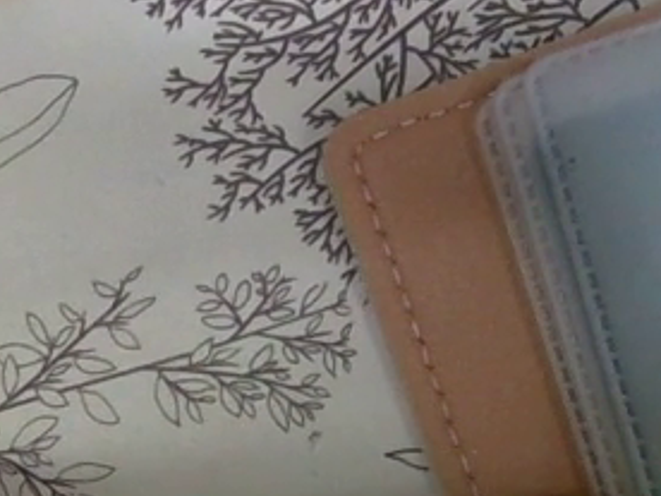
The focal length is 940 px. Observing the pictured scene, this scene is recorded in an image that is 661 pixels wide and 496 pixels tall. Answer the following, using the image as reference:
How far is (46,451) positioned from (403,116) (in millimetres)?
55

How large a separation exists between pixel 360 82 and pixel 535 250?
0.086 feet

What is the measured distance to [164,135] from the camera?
0.340 ft

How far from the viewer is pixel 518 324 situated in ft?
0.315

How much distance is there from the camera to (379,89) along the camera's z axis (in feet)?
0.338

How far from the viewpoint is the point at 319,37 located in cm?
10.3

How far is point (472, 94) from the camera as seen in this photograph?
9.9cm

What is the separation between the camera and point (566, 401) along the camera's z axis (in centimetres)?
9.6

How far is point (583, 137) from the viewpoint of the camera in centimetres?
9.1

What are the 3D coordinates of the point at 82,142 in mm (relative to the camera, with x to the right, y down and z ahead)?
(-28, -12, 104)

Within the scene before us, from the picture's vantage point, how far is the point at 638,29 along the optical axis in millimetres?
91

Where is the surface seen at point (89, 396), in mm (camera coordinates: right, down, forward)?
(-27, 17, 104)

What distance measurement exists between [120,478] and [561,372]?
4.9 centimetres

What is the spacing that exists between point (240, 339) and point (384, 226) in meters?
0.020

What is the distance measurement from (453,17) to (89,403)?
0.059 metres

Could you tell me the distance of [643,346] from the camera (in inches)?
3.67

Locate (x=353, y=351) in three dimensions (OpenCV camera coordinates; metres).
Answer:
(0.002, 0.011, 0.103)
